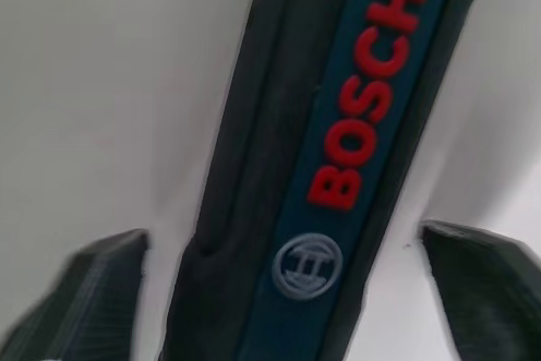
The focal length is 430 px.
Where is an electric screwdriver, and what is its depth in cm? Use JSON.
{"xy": [349, 40], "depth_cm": 6.5}
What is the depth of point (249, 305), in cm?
7.7
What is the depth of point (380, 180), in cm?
7.6
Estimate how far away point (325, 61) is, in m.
0.066
